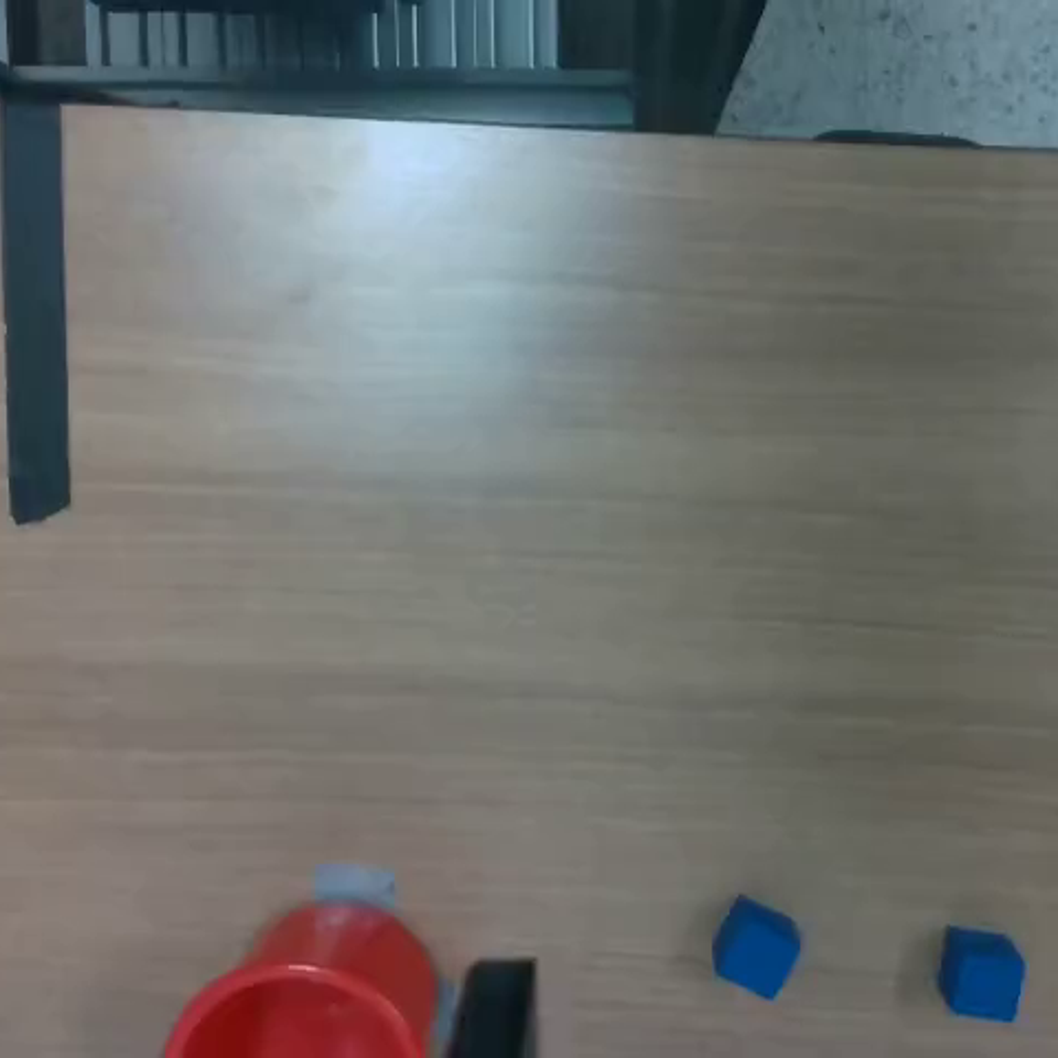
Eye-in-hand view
After rotating the image a quarter turn to the right, would the dark blue cube located at (757, 942) sit above or below the dark tape strip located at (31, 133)?
A) below
B) above
A) below
Seen from the camera, does reaching the dark tape strip from its right put the hand between the dark blue cube located at (757, 942) and the dark tape strip?
A) no
B) yes
B) yes
Is the red bin located at (336, 981) farther from the left or right edge of the photo?
A) right
B) left
A) right
